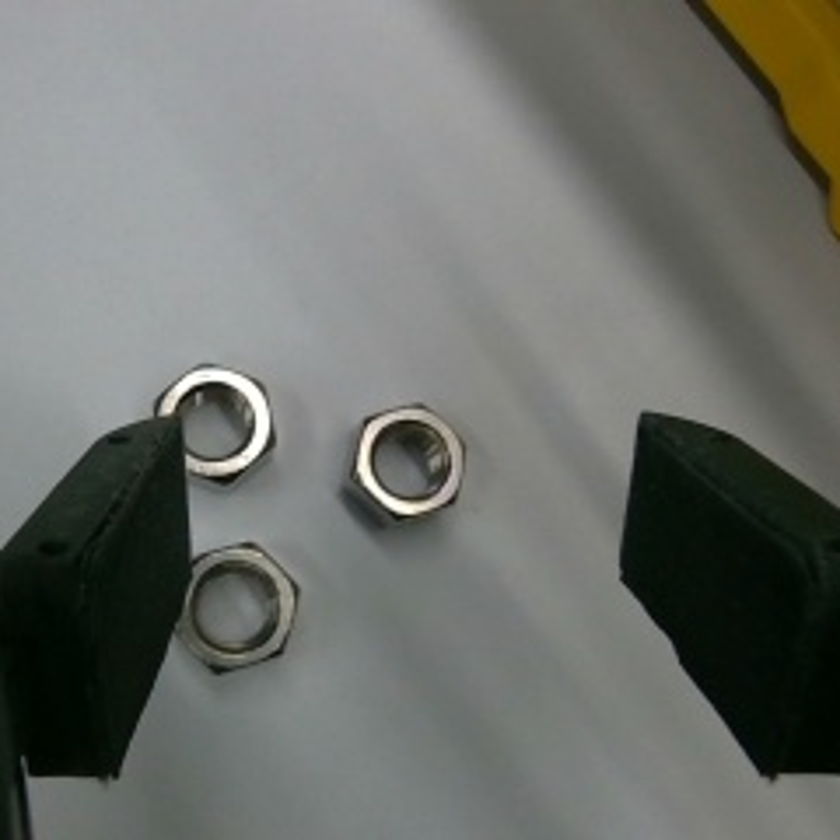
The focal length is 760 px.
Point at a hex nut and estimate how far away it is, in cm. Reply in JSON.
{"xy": [411, 428], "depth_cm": 14.8}
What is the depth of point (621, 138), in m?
0.179
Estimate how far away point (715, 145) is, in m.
0.182
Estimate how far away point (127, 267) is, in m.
0.155
